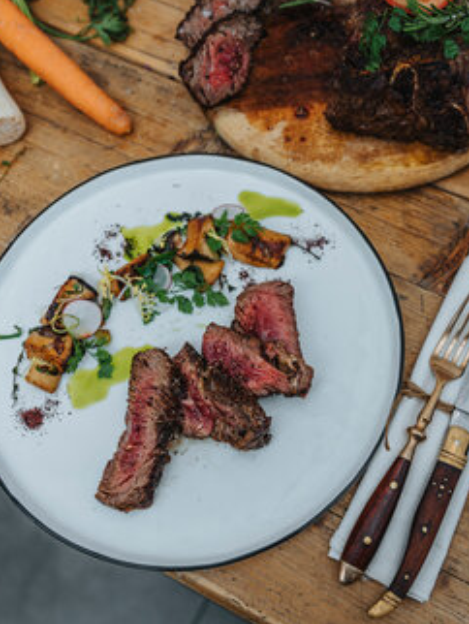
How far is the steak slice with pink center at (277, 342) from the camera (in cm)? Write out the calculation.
Edges: (261, 282), (287, 395)
Physical size: about 7.2 cm
Size in the image = sqrt((287 - 261)^2 + (395 - 282)^2) = 116 px
Focal length: about 780 px
Distance = focal length * physical size / size in the image = 780 * 7.2 / 116 = 48.4 cm
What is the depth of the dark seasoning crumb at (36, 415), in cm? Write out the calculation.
Edges: (18, 418), (59, 404)
Physical size: about 2.7 cm
Size in the image = sqrt((59 - 18)^2 + (418 - 404)^2) = 43 px
Distance = focal length * physical size / size in the image = 780 * 2.7 / 43 = 49.0 cm
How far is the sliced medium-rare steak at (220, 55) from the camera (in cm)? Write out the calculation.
Edges: (261, 21), (191, 96)
Physical size: about 7.3 cm
Size in the image = sqrt((261 - 191)^2 + (96 - 21)^2) = 103 px
Distance = focal length * physical size / size in the image = 780 * 7.3 / 103 = 55.3 cm
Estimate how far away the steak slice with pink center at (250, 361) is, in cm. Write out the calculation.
Edges: (203, 332), (289, 393)
Physical size: about 6.4 cm
Size in the image = sqrt((289 - 203)^2 + (393 - 332)^2) = 105 px
Distance = focal length * physical size / size in the image = 780 * 6.4 / 105 = 47.5 cm
